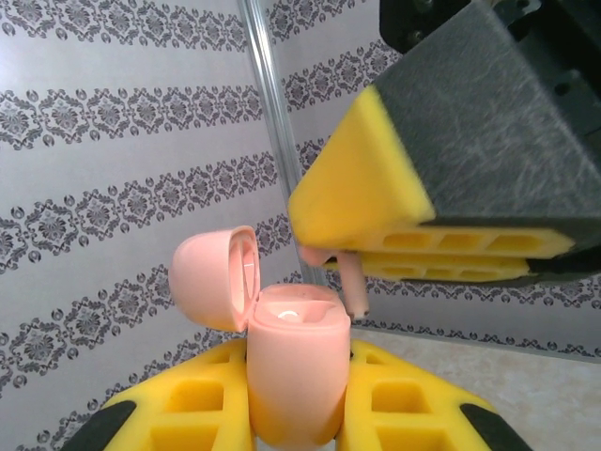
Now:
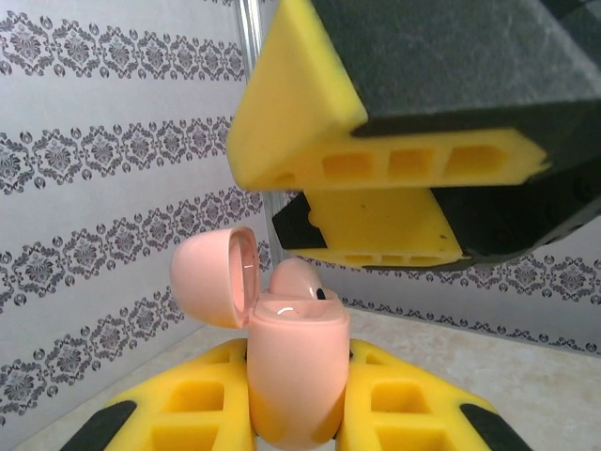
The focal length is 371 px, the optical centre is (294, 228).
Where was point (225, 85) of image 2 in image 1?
[246, 127]
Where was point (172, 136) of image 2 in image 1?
[200, 182]
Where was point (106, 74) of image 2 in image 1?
[136, 133]
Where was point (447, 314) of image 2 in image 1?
[491, 332]
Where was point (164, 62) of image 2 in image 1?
[188, 114]
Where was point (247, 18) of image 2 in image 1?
[261, 60]
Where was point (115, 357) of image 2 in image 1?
hidden
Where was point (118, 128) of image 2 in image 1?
[151, 181]
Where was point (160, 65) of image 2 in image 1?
[184, 117]
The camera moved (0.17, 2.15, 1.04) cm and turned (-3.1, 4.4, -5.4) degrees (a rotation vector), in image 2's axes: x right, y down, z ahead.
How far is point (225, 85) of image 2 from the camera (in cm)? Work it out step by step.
In image 1: (246, 127)
Lens distortion: small
Without the rotation = (246, 127) rotated by (3.1, -4.4, 5.4) degrees = (227, 98)
Shift in y = 98 − 85 = 13 px
Pixels from centre = 98 − 228 = -130 px
Depth = (focal length × move down − pixels from centre × move ahead) / shift = (371 × 2.15 − (-130) × 1.04) / 13 = (797.65 − (-135.2)) / 13 = 932.85 / 13 = 71.8 cm
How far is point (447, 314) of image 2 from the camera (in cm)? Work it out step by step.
In image 1: (491, 332)
Lens distortion: small
Without the rotation = (491, 332) rotated by (3.1, -4.4, 5.4) degrees = (444, 323)
Shift in y = 323 − 314 = 9 px, too small to triangulate
Depth by eye ≈ 66.9 cm
